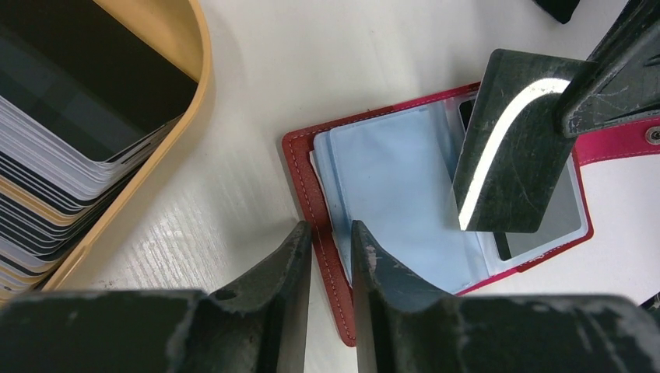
distance from camera to the point at (96, 96)? Reply in plain English.
Answer: The point at (96, 96) has a depth from the camera of 101 mm.
distance from camera to the point at (470, 254)? Reply in plain English.
Answer: The point at (470, 254) has a depth from the camera of 169 mm.
distance from camera to the point at (492, 49)? Reply in plain English.
Answer: The point at (492, 49) has a depth from the camera of 183 mm.
distance from camera to the point at (638, 22)? Reply in plain English.
Answer: The point at (638, 22) has a depth from the camera of 125 mm.
distance from camera to the point at (487, 106)? Reply in plain English.
Answer: The point at (487, 106) has a depth from the camera of 145 mm.
distance from camera to the point at (317, 77)? Reply in plain English.
Answer: The point at (317, 77) has a depth from the camera of 157 mm.
From this vantage point, how far off is the point at (278, 233)? Reply in plain English.
Answer: The point at (278, 233) sits 152 mm from the camera.
Report the point-to-point distance between the point at (278, 233) and the point at (487, 106). Reply in plain English.
Answer: distance from the point at (278, 233) to the point at (487, 106) is roughly 108 mm
